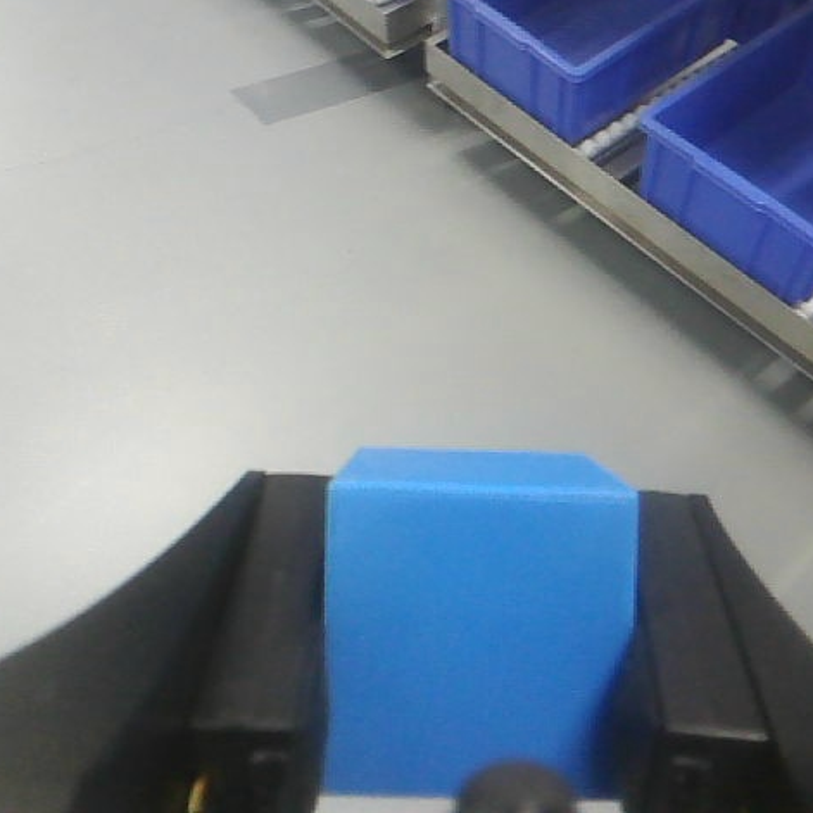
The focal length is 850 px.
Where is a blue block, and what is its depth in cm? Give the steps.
Pixel: (480, 570)
Opposite edges: (326, 620), (631, 627)
Size in the image = √((631 - 326)² + (627 - 620)²) = 305 px
Real size ≈ 3.7 cm
Distance from the camera = focal length · real size / size in the image = 850 · 3.7 / 305 = 10.3 cm
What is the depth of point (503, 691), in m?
0.108
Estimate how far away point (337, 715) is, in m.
0.108
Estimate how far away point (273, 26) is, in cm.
197.3
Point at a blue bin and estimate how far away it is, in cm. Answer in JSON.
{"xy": [787, 156], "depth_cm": 157.5}
